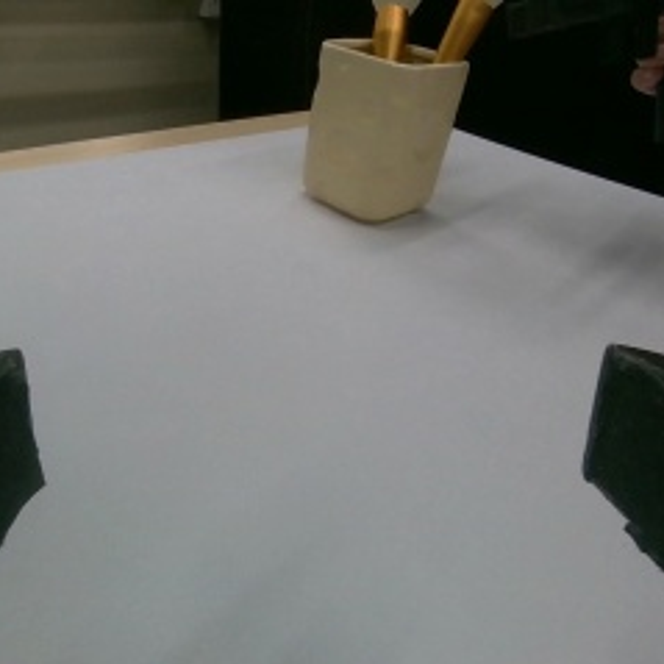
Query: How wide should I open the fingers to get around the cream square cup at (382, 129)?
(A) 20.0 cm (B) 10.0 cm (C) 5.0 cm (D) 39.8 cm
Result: (B) 10.0 cm
